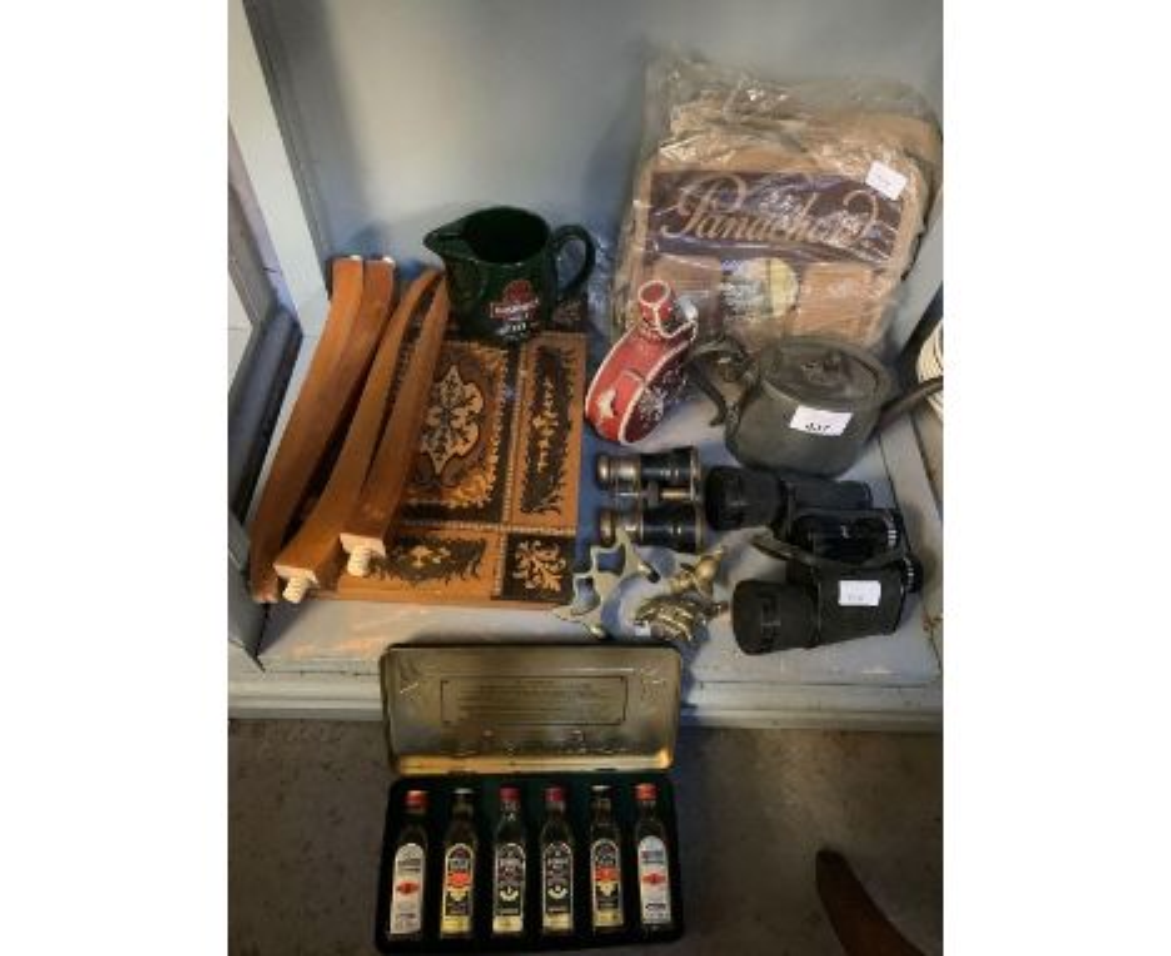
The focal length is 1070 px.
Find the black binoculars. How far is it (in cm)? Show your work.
Location: (816, 559)
Opposite edges: (706, 486), (899, 619)
Size in the image = sqrt((899 - 706)**2 + (619 - 486)**2) = 234 px
Physical size ~ 20.6 cm
Depth = focal length * physical size / size in the image = 1070 * 20.6 / 234 = 94.2 cm
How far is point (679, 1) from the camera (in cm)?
89.0
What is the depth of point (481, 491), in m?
1.000
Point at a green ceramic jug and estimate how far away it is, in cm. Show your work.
Location: (506, 271)
Opposite edges: (449, 274), (591, 266)
Size in the image = sqrt((591 - 449)**2 + (274 - 266)**2) = 142 px
Physical size ~ 13.7 cm
Depth = focal length * physical size / size in the image = 1070 * 13.7 / 142 = 103.2 cm
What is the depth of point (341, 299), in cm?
106.0
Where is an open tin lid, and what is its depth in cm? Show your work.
Location: (529, 706)
Opposite edges: (384, 709), (676, 706)
Size in the image = sqrt((676 - 384)**2 + (709 - 706)**2) = 292 px
Physical size ~ 26.4 cm
Depth = focal length * physical size / size in the image = 1070 * 26.4 / 292 = 96.7 cm
